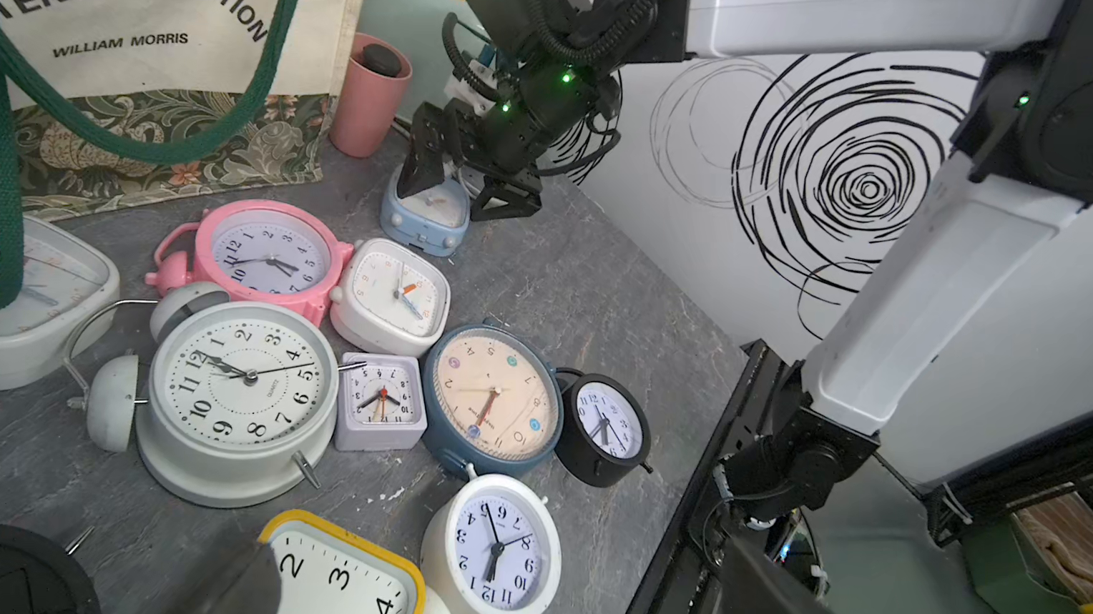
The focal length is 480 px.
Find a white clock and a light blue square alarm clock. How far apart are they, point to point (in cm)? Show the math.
White clock: at (392, 295), depth ≈ 41.0 cm
Light blue square alarm clock: at (425, 221), depth ≈ 48.7 cm
Gap across the image ≈ 7.1 cm
Depth gap = 48.7 - 41.0 = 7.7 cm
Distance = sqrt(gap across the image^2 + depth gap^2) = sqrt(7.1^2 + 7.7^2) = 10.5 cm
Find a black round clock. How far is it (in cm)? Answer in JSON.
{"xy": [606, 438], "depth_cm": 41.8}
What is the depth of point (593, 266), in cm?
64.6
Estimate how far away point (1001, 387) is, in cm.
58.2
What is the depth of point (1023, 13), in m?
0.247
